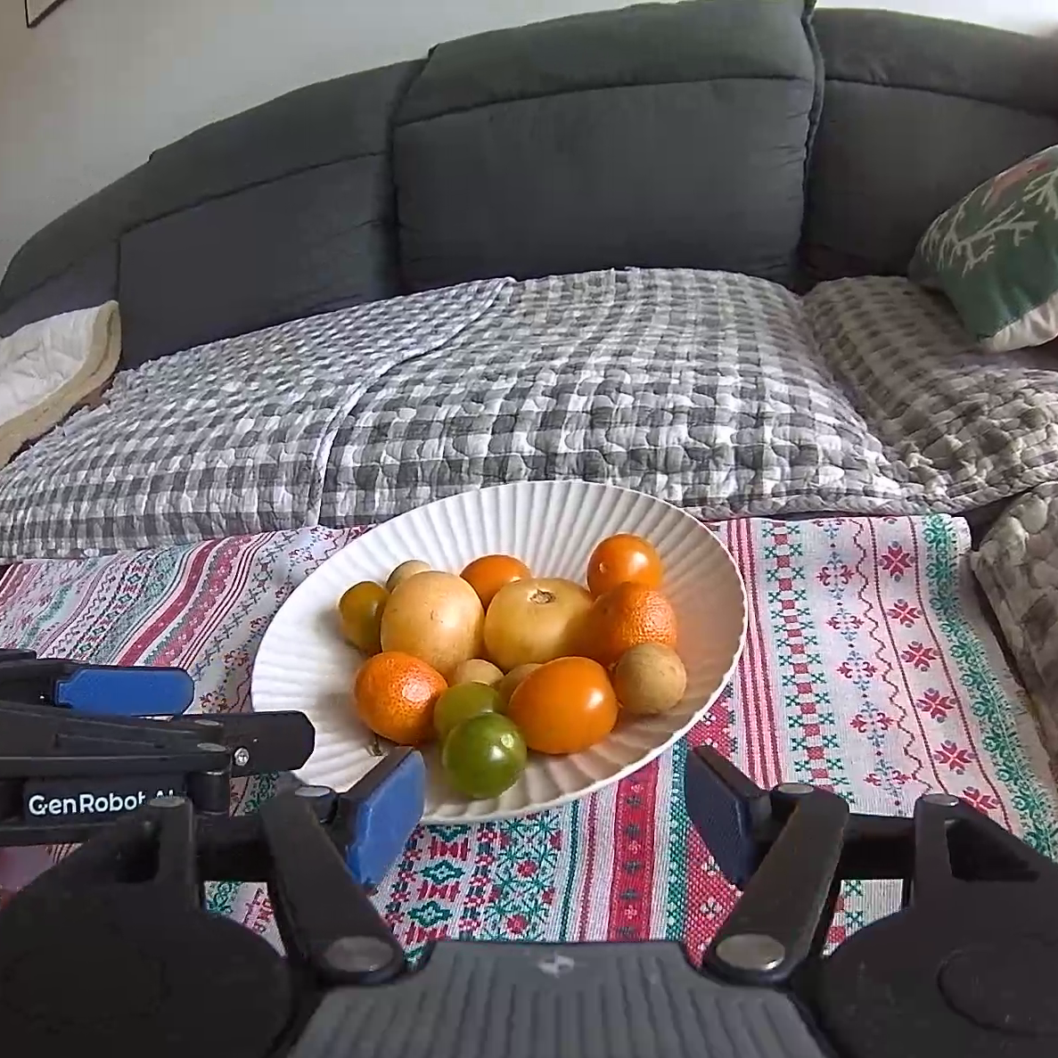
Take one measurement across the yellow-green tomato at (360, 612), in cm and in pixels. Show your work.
Physical size ≈ 3.1 cm
Opposite edges: (355, 648), (365, 581)
Apparent size = √((365 - 355)² + (648 - 581)²) = 68 px
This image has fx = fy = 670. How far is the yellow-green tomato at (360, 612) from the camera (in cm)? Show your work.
Distance = focal length × physical size / apparent size = 670 × 3.1 / 68 = 30.5 cm
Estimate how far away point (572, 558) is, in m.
0.330
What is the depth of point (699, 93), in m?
0.618
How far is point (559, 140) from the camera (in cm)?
69.3
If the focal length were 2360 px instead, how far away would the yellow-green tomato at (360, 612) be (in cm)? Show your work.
Distance = focal length × physical size / apparent size = 2360 × 3.1 / 68 = 107.6 cm
